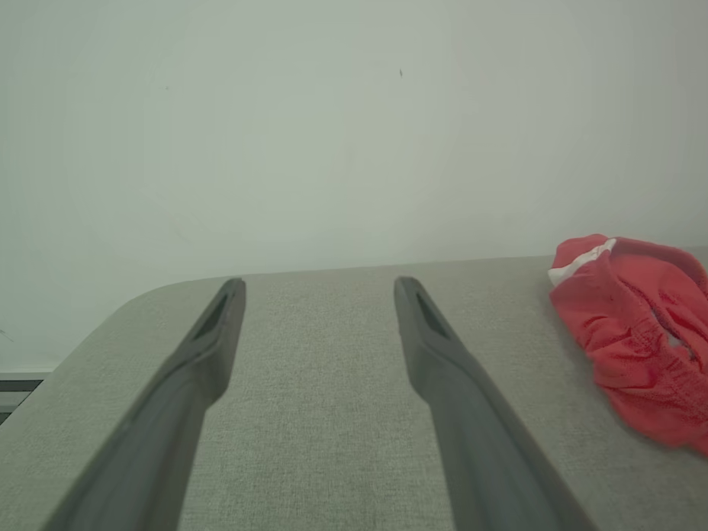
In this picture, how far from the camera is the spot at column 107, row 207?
62.2 cm, roughly.
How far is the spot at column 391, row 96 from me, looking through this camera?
Looks like 58.2 cm.
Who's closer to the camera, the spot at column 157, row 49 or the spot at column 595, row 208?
The spot at column 157, row 49 is closer to the camera.
